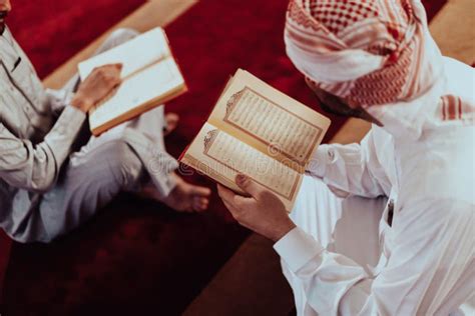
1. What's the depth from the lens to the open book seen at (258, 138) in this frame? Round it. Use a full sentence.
The open book seen at (258, 138) has a depth from the camera of 5 feet.
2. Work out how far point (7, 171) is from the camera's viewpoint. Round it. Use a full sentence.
The estimated depth of point (7, 171) from the camera is 6 feet.
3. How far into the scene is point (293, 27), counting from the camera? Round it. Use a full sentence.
From where the picture was taken, point (293, 27) is about 4 feet away.
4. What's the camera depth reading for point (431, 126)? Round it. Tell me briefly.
From the lens, point (431, 126) is about 4 feet away.
